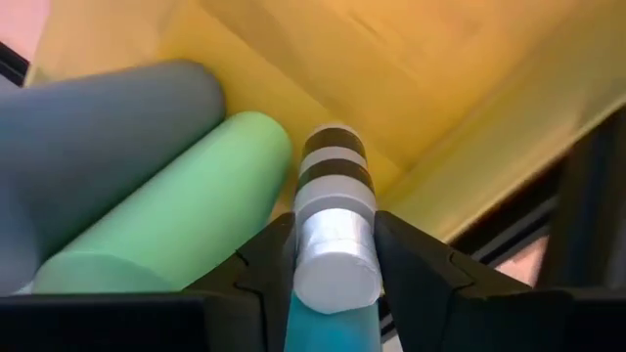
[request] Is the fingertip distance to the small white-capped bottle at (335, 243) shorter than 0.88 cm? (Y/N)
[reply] N
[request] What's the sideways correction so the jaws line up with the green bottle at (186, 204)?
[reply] left 5.0 cm
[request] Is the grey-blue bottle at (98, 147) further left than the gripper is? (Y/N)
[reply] Y
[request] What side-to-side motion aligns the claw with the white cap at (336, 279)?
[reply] left 0.3 cm
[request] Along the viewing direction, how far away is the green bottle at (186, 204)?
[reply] approximately 10.1 cm
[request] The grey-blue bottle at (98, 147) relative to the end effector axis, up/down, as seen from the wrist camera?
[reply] up 3.0 cm
